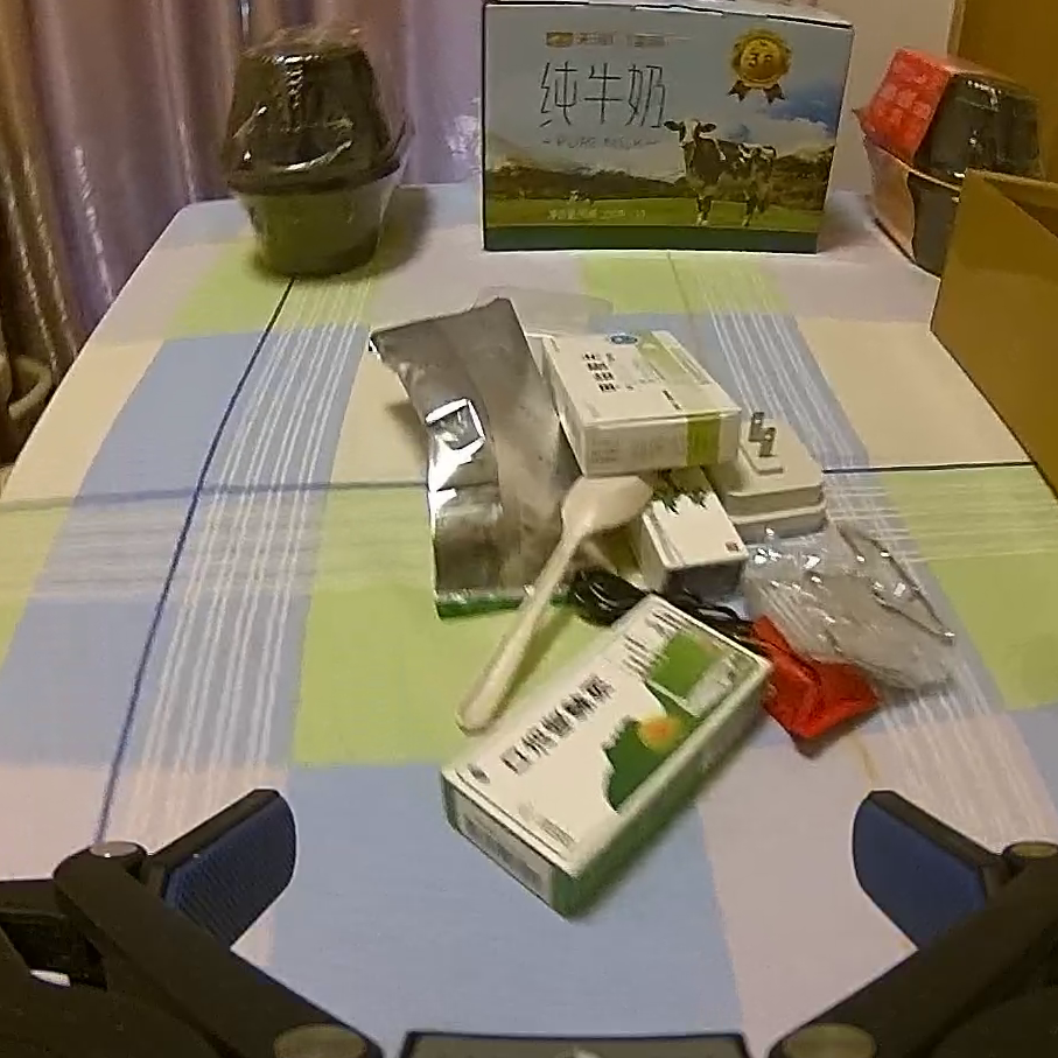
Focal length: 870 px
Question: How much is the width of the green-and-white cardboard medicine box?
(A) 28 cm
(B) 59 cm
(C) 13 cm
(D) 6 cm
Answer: (D)

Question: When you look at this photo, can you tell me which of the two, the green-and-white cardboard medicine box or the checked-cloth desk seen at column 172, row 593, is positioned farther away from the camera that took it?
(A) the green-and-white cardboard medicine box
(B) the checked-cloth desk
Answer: (B)

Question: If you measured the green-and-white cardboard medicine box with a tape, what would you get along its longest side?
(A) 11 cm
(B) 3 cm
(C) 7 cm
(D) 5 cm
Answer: (A)

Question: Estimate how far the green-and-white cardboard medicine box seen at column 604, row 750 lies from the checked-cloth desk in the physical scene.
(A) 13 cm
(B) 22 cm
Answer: (B)

